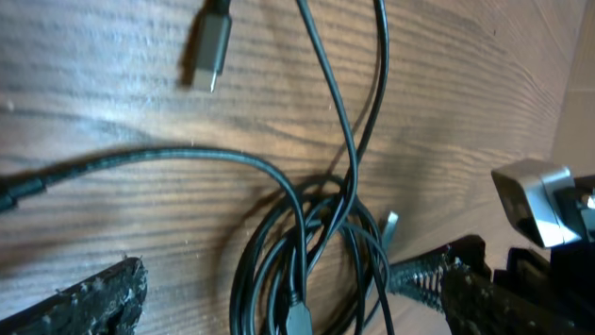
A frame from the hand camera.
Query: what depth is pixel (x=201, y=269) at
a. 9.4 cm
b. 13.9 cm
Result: b
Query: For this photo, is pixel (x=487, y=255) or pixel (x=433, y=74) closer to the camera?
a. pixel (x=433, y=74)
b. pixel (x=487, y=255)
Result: a
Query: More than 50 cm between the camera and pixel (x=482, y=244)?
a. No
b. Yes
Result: a
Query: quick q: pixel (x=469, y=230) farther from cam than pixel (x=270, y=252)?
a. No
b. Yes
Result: b
